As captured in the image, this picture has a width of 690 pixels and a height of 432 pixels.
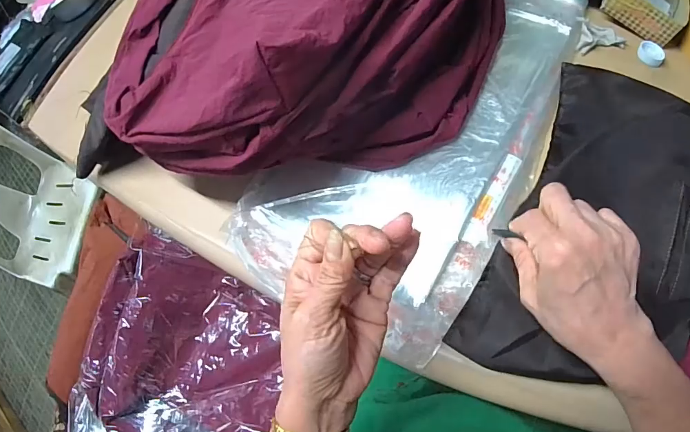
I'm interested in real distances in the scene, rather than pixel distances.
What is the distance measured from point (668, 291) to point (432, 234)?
0.842ft

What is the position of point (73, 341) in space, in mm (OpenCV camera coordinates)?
(-489, 202, 605)

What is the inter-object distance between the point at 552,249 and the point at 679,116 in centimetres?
32.9

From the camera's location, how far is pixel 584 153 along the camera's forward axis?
1.254ft

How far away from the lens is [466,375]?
36.2cm

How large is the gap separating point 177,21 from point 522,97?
0.416 metres

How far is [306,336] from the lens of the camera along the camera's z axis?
237 mm

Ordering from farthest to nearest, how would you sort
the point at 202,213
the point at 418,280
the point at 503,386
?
1. the point at 202,213
2. the point at 418,280
3. the point at 503,386

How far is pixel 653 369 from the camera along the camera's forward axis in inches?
8.49

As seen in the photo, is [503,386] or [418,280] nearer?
[503,386]

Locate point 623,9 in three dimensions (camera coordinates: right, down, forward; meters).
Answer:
(0.383, -0.313, 0.465)

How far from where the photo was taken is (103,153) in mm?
532

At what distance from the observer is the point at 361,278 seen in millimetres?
280

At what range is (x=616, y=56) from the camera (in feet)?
1.548

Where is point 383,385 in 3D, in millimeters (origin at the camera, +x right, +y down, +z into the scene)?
(37, 186, 441)

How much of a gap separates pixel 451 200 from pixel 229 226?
0.242 metres

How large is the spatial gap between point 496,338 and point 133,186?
19.78 inches

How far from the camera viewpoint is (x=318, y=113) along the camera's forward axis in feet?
1.212

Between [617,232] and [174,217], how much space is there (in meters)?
0.470

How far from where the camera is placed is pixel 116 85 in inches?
15.58

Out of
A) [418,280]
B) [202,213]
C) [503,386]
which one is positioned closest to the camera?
[503,386]

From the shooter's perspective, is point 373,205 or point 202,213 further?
point 202,213
